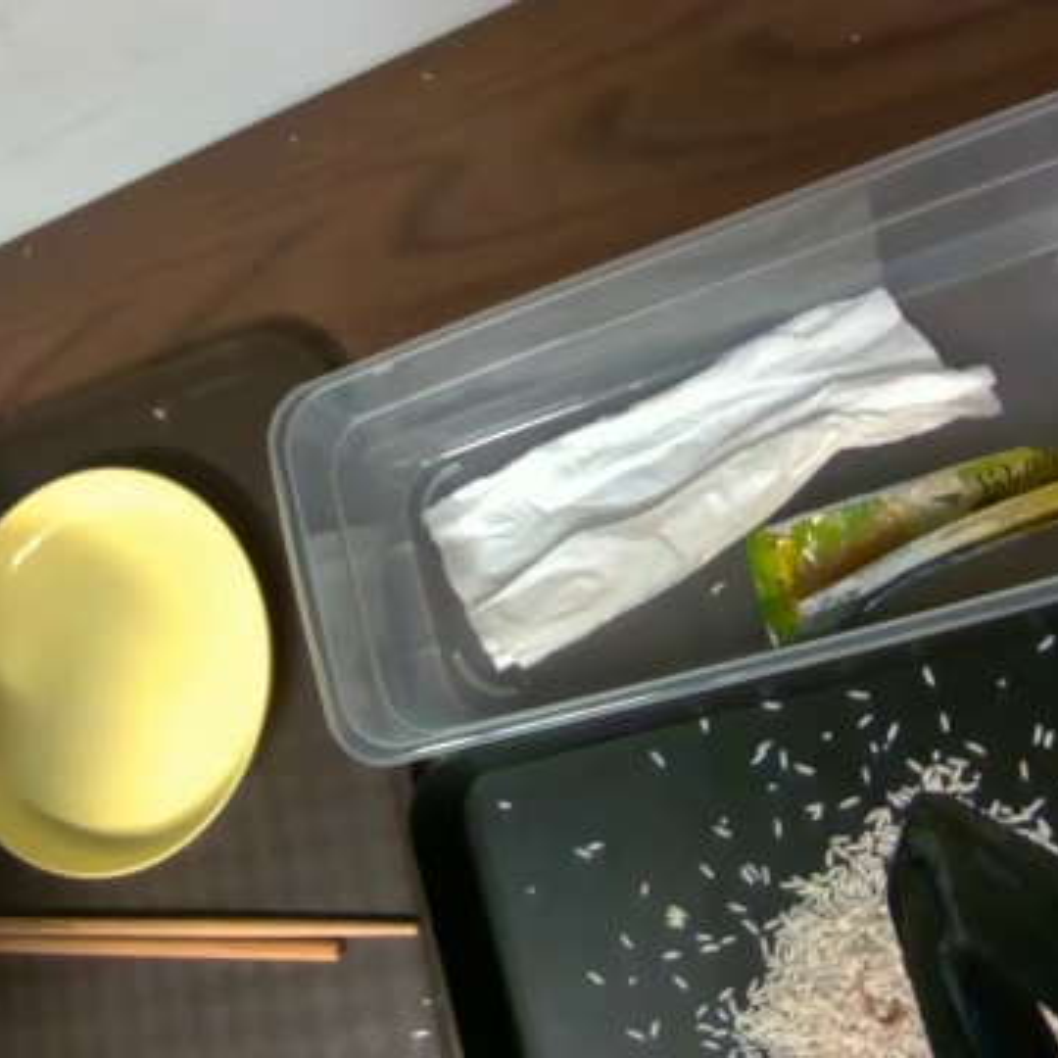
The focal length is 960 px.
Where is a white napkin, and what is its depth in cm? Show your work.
Location: (571, 533)
Edges: (459, 596), (928, 343)
Size in pixels = √((928 − 459)² + (596 − 343)²) = 533 px
Actual size ≈ 19.8 cm
Depth = focal length × actual size / size in pixels = 960 × 19.8 / 533 = 35.7 cm
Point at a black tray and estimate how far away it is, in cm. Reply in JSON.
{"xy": [539, 906], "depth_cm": 37.3}
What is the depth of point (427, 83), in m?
0.453
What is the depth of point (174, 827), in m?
0.429
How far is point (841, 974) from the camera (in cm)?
33.3
